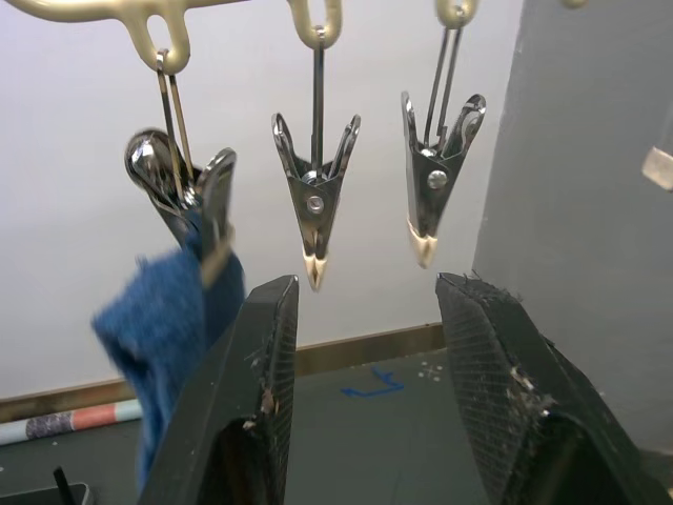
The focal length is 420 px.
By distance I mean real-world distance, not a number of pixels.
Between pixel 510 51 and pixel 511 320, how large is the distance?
900 millimetres

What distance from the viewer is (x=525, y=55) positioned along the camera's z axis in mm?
783

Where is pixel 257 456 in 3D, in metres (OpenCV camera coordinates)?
(-0.011, 0.031, 0.062)

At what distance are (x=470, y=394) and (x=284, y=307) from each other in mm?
42

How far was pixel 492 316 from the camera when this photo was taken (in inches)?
2.95

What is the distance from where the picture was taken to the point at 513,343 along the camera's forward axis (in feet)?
0.226

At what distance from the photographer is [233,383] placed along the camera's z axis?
0.211ft

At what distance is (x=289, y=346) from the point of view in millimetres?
83

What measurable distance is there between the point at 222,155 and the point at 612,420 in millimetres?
151

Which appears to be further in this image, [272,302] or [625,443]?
[272,302]

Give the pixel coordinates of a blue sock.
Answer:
(168, 306)

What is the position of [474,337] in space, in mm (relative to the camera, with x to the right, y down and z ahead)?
(28, 17, 79)

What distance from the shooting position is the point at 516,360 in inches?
2.59

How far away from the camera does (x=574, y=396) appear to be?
0.060m

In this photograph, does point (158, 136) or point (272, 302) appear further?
point (158, 136)

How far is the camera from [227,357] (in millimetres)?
70
